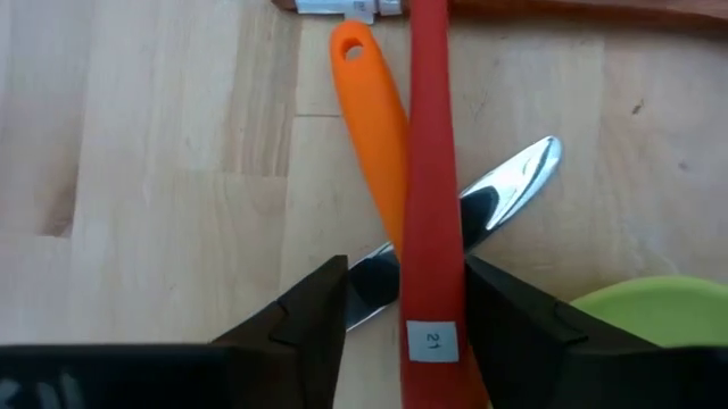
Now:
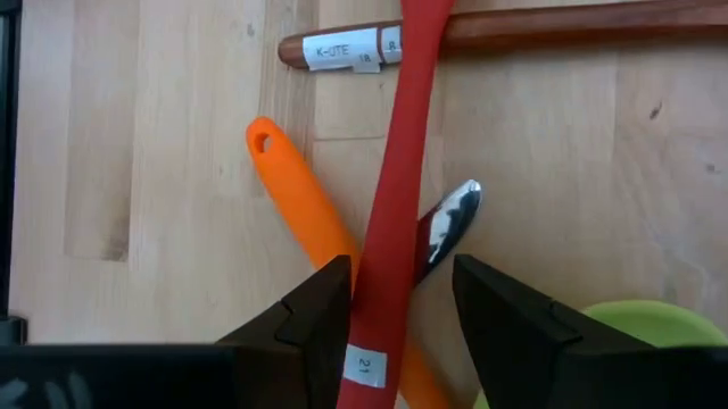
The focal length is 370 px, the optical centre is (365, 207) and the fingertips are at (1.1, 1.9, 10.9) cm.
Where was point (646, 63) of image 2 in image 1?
[631, 54]
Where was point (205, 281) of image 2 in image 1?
[162, 262]
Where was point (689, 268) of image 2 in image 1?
[661, 261]
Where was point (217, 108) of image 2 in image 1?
[188, 69]
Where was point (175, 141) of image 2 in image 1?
[136, 106]
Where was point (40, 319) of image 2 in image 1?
out of view
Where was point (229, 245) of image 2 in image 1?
[193, 224]
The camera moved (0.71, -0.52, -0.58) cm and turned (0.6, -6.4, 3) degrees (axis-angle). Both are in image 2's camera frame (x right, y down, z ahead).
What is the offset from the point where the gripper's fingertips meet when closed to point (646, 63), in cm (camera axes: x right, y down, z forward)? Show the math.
Match in image 1: (631, 54)
Lens distortion: small
With the camera's turn undone = (631, 54) rotated by (-0.6, 6.4, -3) degrees = (688, 29)
Disparity in x = 688 - 646 = 42 px
Pixels from centre = 688 - 365 = 323 px
Depth = (focal length * move right - pixels from centre * move ahead) / disparity = (370 * 0.71 - 323 * (-0.58)) / 42 = (262.7 - (-187.34)) / 42 = 450.04 / 42 = 10.7 cm
Right of the camera = (x - centre x) * depth / focal length = (646 - 365) * 10.7 / 370 = 8.1 cm
Down from the camera = (y - centre y) * depth / focal length = (63 - 207) * 10.7 / 370 = -4.2 cm
From the fingertips = (right, down, depth) - fingertips = (8.1, -4.2, 10.7) - (1.1, 1.9, 10.9) = (7.0, -6.1, -0.2) cm
Would the fingertips close on that exact spot? no
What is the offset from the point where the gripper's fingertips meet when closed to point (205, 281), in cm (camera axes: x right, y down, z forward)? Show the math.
Match in image 1: (162, 262)
Lens distortion: small
With the camera's turn undone = (162, 262) rotated by (-0.6, 6.4, -3) degrees = (216, 272)
Disparity in x = 216 - 205 = 11 px
Pixels from centre = 216 - 365 = -149 px
Depth = (focal length * move right - pixels from centre * move ahead) / disparity = (370 * 0.71 - (-149) * (-0.58)) / 11 = (262.7 - 86.42) / 11 = 176.28 / 11 = 16.0 cm
Right of the camera = (x - centre x) * depth / focal length = (205 - 365) * 16.0 / 370 = -6.9 cm
Down from the camera = (y - centre y) * depth / focal length = (281 - 207) * 16.0 / 370 = 3.2 cm
From the fingertips = (right, down, depth) - fingertips = (-6.9, 3.2, 16.0) - (1.1, 1.9, 10.9) = (-8.0, 1.3, 5.1) cm
Would the fingertips close on that exact spot? no
